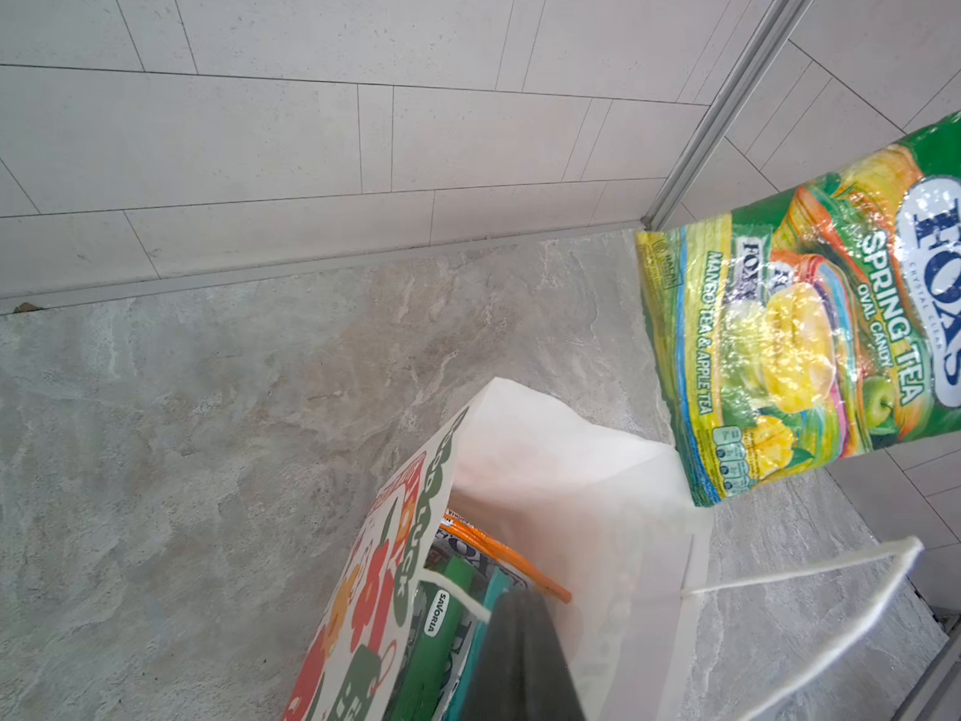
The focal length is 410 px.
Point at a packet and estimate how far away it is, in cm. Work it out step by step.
Pixel: (815, 298)
Edges: (826, 174), (889, 445)
Apparent size = √((889 - 826)² + (445 - 174)²) = 278 px
Physical size ≈ 11.8 cm
Distance from the camera = focal length · physical size / apparent size = 410 · 11.8 / 278 = 17.4 cm
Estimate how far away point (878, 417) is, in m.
0.185
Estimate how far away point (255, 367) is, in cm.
44.3
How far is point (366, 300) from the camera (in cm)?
52.4
